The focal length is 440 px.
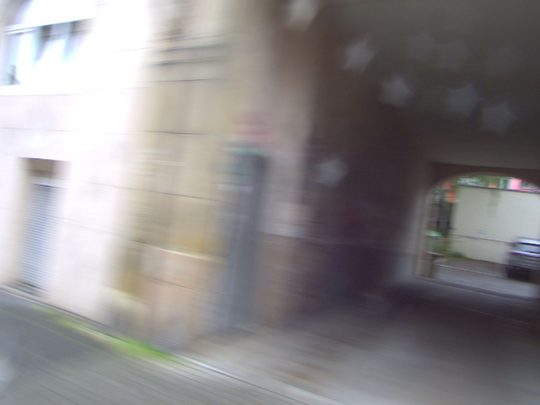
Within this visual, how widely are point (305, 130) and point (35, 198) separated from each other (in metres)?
4.06

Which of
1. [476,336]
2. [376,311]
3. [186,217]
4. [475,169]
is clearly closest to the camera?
[186,217]

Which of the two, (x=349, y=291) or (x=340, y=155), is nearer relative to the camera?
(x=340, y=155)

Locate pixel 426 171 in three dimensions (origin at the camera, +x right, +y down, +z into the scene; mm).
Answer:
(5112, -967, 14659)

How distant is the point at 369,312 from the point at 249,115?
175 inches

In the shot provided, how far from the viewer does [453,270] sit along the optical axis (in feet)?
68.1

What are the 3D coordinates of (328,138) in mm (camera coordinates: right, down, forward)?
(893, -951, 6845)

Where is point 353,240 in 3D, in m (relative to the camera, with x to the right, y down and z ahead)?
(1.61, 0.71, 8.56)

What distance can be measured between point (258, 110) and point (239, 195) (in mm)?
1075

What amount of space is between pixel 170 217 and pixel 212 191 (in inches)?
19.5

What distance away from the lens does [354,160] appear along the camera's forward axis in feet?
26.7

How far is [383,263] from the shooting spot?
1097cm

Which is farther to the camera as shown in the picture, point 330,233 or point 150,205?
point 330,233

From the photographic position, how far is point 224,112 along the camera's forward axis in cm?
447

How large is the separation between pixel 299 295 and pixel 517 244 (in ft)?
75.4

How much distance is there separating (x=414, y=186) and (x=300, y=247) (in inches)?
318

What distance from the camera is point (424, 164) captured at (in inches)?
558

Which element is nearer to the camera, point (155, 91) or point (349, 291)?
point (155, 91)

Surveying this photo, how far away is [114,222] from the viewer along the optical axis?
508cm

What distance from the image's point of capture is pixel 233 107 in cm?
462

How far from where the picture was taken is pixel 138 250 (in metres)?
4.55

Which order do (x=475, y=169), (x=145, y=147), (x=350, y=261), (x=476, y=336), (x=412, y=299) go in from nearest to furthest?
(x=145, y=147)
(x=476, y=336)
(x=350, y=261)
(x=412, y=299)
(x=475, y=169)

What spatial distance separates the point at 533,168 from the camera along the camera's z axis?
14.0m
